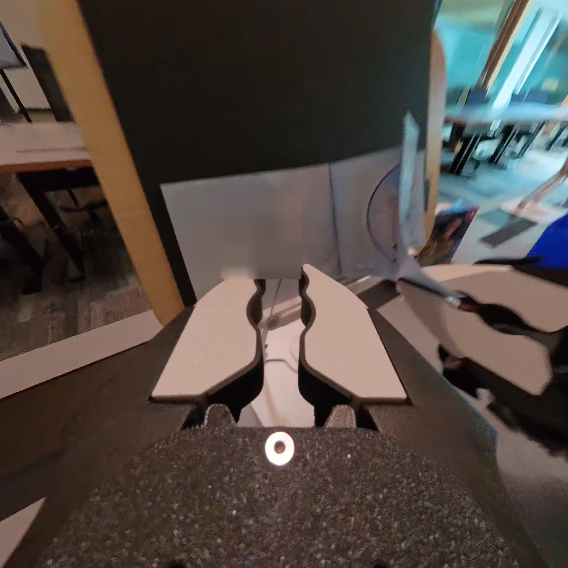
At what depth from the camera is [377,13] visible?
0.19 meters

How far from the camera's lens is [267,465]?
0.05 meters

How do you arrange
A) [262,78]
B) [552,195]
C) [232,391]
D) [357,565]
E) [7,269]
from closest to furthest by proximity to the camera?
1. [357,565]
2. [232,391]
3. [262,78]
4. [552,195]
5. [7,269]

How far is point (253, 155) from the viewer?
0.543 ft

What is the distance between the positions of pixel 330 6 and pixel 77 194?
2903 mm

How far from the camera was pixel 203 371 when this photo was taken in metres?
0.07

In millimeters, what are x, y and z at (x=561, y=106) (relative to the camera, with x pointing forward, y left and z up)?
(4235, -4929, 3157)

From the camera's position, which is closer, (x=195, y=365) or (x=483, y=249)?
(x=195, y=365)

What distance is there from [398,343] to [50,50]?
192mm

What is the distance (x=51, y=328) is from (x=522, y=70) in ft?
24.53

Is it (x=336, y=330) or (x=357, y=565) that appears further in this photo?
(x=336, y=330)

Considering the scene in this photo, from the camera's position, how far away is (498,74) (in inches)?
164.39

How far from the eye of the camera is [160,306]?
0.16 metres

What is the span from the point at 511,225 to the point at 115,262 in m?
2.01

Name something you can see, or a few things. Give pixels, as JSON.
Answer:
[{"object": "thin wire", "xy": [273, 306]}]

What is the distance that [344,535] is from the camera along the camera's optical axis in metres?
0.04

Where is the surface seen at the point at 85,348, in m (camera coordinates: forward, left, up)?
(0.348, 0.291, -0.095)

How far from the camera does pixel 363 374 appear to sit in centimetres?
6.9
